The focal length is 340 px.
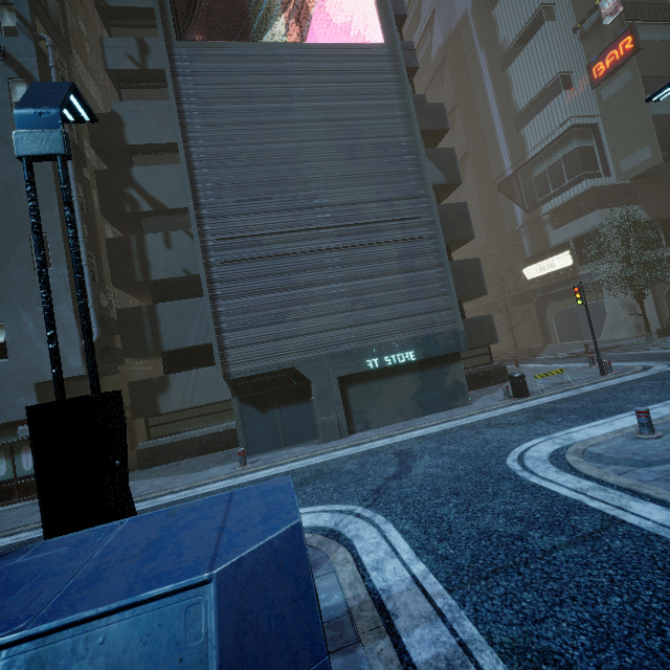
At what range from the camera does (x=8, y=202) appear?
11914 millimetres

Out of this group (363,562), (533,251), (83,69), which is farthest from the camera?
(533,251)

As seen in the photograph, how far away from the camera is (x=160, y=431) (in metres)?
13.9

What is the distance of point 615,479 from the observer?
5605 millimetres

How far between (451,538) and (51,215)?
622 inches

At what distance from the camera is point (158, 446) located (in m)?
13.4

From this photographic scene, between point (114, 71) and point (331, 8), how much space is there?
25.9 m

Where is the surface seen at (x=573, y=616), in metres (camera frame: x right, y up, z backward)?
(2.34, -2.76, -3.29)

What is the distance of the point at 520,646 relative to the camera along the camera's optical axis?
3086 mm

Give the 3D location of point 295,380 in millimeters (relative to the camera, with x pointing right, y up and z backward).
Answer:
(-1457, -1690, -12430)

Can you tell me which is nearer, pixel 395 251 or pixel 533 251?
pixel 395 251

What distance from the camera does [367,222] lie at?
13008 millimetres

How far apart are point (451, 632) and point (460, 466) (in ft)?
14.6

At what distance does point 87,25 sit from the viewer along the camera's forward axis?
23.3 meters

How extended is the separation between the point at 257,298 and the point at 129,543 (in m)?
10.1

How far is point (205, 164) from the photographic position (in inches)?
470

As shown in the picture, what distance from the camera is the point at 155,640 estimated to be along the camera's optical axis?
1503 millimetres

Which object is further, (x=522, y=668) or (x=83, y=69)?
(x=83, y=69)

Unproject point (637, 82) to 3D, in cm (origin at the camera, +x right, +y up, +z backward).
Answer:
(2206, 1847, -2447)

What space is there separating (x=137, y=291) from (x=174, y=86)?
27.1ft

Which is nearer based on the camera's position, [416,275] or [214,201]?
[214,201]

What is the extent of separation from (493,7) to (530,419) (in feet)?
136

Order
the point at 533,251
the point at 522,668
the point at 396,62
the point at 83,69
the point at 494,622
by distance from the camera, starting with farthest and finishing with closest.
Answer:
the point at 533,251 > the point at 83,69 > the point at 396,62 > the point at 494,622 > the point at 522,668
